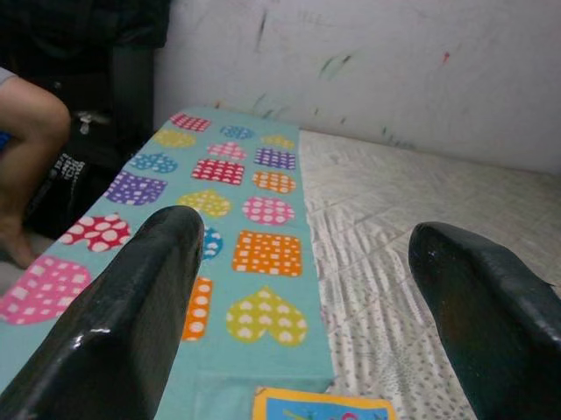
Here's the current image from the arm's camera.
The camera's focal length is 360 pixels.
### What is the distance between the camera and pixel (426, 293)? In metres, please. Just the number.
0.096

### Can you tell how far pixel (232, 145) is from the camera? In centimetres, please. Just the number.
114.3

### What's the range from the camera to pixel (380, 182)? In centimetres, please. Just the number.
114.7

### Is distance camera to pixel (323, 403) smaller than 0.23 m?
No.

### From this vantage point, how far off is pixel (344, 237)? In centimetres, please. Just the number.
81.4

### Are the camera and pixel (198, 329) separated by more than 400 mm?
Yes.

